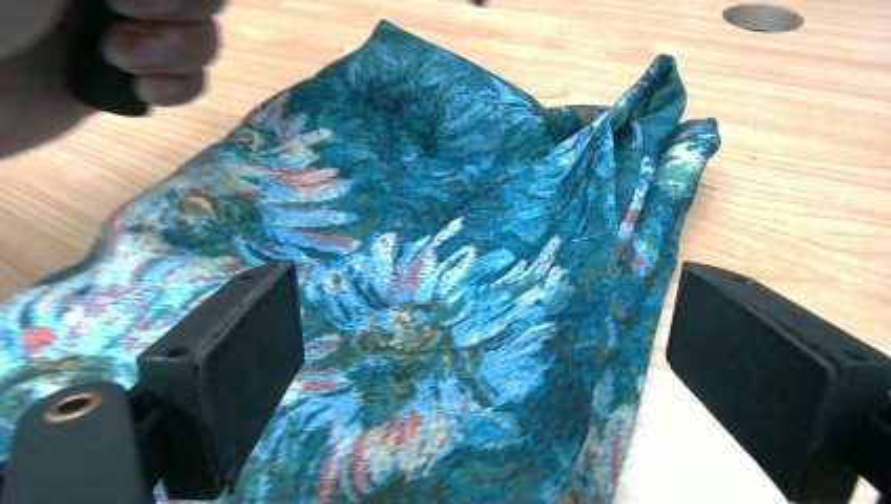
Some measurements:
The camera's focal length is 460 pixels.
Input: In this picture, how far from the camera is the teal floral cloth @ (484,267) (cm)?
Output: about 16.1 centimetres
